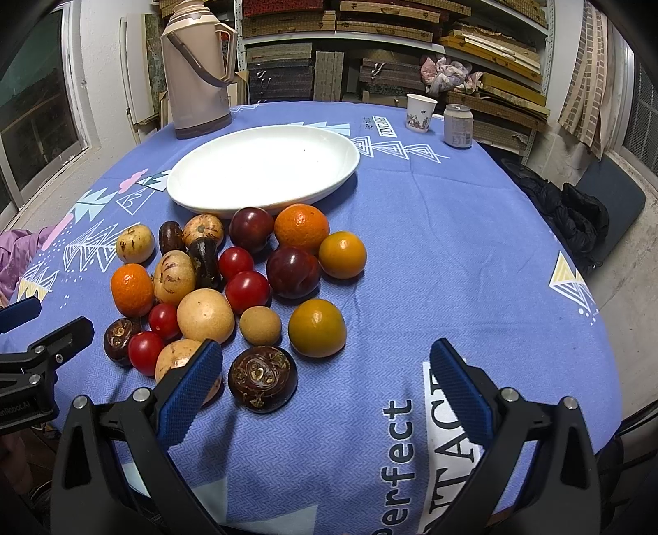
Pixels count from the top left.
**Question:** Is point (353, 244) or point (216, 151) the nearer one?
**Answer:** point (353, 244)

**Question:** When you look at this photo, can you tell me which of the two, point (386, 139) or point (242, 278), is positioned farther away from the camera that took it?
**Answer:** Point (386, 139) is further.

**Question:** From where the camera stands, is point (502, 127) or point (221, 326) closer?
**Answer:** Point (221, 326), I think.

**Question:** Camera distance of point (374, 213)? (Unit: centimeters)
**Answer:** It's about 27.0 cm away.

**Question:** Now find how far point (374, 213) is from point (216, 151). (Unit: centimeters)
**Answer:** I'd say 27.8 cm.

